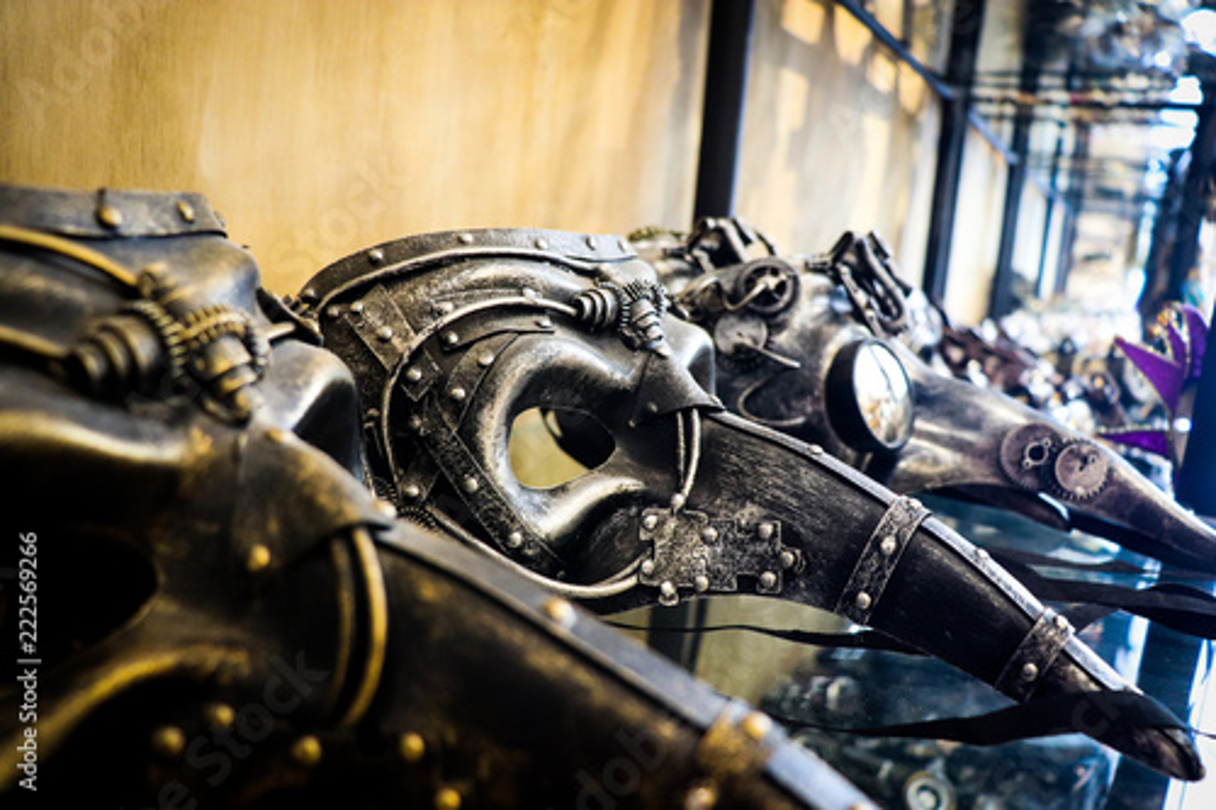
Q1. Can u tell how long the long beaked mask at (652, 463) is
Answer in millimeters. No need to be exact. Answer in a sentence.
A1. The true length of the long beaked mask at (652, 463), not its pixel size, is 284 millimeters.

